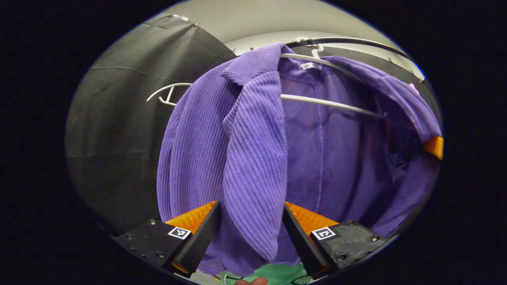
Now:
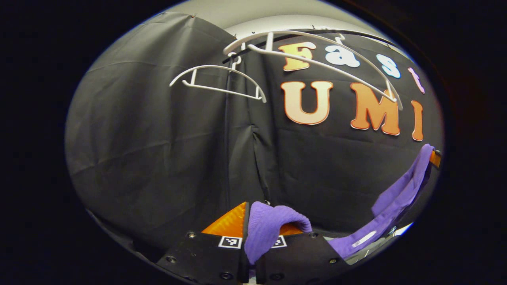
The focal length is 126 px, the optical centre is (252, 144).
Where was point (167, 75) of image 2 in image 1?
[156, 87]
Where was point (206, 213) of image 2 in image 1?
hidden
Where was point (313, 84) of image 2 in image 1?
hidden
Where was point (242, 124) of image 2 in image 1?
hidden
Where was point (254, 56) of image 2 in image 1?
hidden
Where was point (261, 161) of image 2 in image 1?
hidden
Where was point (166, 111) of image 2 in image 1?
[149, 122]
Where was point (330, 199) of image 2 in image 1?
hidden
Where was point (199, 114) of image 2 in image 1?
hidden
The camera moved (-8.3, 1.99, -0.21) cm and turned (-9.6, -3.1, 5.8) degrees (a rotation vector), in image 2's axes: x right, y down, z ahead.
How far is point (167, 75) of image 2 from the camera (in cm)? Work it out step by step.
In image 1: (156, 87)
Lens distortion: too large to triangulate
Depth ~ 36.7 cm
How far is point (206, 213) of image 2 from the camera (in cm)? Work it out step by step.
In image 1: hidden, so can't triangulate
Depth ~ 58.9 cm
